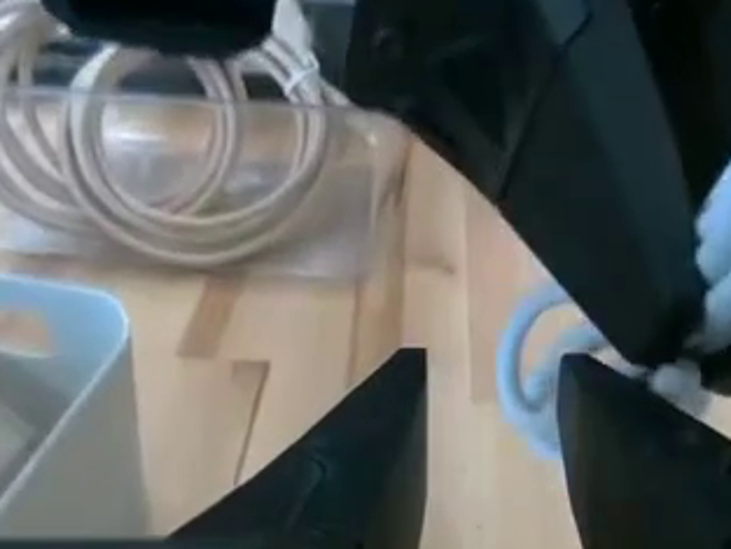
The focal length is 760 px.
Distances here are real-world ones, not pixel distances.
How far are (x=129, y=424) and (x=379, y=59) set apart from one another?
0.530 feet

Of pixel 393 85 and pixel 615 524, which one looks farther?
pixel 393 85

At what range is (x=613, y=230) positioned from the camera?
8.9 centimetres

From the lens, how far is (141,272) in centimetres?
39.5

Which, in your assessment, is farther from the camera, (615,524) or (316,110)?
(316,110)

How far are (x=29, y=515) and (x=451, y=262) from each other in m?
0.258

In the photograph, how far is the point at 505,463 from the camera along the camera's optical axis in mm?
295

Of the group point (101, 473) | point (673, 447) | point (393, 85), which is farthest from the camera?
point (101, 473)

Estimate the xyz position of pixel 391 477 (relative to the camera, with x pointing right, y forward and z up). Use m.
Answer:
(0.003, 0.071, -0.019)

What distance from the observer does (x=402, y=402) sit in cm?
8.8

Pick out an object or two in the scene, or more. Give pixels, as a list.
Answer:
- cable [526,367]

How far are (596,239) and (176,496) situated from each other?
9.12 inches

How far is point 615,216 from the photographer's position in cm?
8.9

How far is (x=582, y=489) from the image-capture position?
93 millimetres

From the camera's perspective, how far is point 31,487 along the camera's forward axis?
18.9 centimetres

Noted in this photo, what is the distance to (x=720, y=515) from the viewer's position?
60mm

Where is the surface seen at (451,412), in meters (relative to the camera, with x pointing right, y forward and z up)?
(0.037, 0.317, -0.058)

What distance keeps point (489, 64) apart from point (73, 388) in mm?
191
